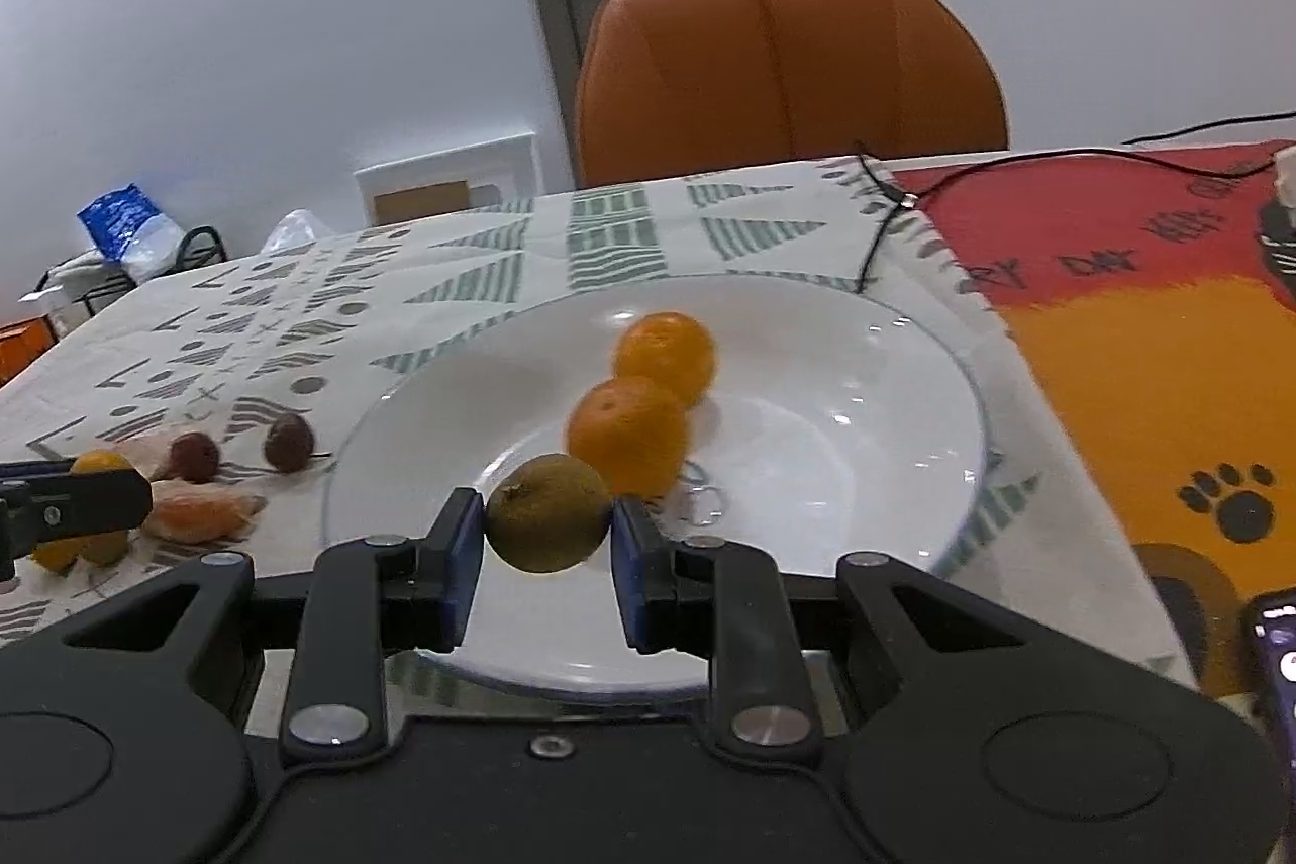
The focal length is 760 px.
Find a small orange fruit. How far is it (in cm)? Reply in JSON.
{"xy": [629, 424], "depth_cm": 23.5}
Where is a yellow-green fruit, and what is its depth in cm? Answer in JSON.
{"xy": [551, 506], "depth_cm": 12.9}
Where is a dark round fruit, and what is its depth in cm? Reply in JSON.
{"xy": [287, 447], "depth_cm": 31.3}
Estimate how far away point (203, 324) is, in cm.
51.4
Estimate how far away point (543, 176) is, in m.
1.819
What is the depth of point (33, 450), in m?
0.380
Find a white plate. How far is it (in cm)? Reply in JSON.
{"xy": [836, 428], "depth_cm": 24.7}
